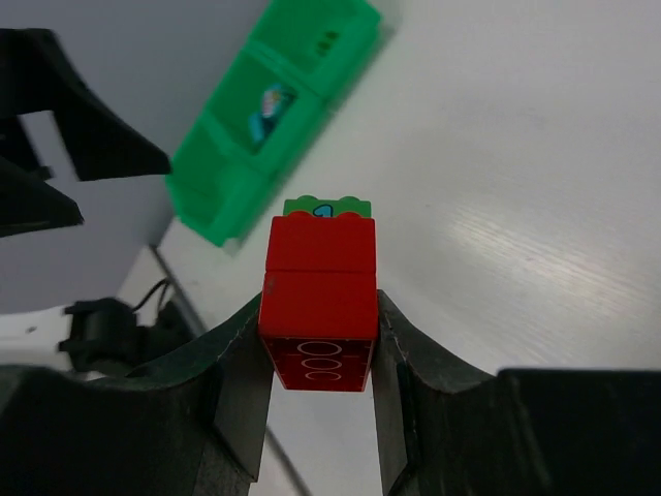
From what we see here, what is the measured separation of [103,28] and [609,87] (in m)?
0.688

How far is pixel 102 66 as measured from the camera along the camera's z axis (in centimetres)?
64.0

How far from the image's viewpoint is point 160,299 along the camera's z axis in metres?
0.658

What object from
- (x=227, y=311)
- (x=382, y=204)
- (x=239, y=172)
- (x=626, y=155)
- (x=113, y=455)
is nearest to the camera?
(x=113, y=455)

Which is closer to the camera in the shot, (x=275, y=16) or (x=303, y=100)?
(x=303, y=100)

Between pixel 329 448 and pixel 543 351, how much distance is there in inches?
8.20

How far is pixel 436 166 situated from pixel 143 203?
1.932ft

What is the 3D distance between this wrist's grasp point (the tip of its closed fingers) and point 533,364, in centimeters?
19.4

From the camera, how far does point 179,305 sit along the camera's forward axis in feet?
2.019

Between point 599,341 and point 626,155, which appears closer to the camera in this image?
point 599,341

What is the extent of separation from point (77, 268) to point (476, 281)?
2.366ft

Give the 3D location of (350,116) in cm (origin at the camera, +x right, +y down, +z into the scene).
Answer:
(1.5, -15.9, 49.6)

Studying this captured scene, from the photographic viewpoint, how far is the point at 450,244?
35.2 cm

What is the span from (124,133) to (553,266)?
31.4cm

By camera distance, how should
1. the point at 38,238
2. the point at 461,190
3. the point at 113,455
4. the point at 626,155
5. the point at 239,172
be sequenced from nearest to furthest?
the point at 113,455 → the point at 626,155 → the point at 461,190 → the point at 239,172 → the point at 38,238

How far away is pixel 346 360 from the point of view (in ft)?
0.407

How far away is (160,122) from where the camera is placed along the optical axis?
0.720 metres

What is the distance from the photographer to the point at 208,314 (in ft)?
1.879

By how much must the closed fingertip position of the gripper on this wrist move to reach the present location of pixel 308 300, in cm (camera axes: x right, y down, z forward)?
(-0.3, -0.3, -3.6)

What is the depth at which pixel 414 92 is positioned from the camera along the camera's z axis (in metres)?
0.436

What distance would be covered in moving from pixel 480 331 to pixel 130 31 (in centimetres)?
68.8

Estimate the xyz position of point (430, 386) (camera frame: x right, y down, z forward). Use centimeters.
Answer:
(1.4, 2.1, 6.1)

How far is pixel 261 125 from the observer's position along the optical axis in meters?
0.564

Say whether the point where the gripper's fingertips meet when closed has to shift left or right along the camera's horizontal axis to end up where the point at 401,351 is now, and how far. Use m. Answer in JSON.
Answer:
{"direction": "right", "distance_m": 0.019}

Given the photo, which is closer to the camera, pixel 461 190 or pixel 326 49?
pixel 461 190

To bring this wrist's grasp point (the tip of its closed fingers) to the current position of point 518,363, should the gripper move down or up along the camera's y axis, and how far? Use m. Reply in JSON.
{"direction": "down", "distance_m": 0.063}

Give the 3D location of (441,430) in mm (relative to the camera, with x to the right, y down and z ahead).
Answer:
(13, 24, 52)
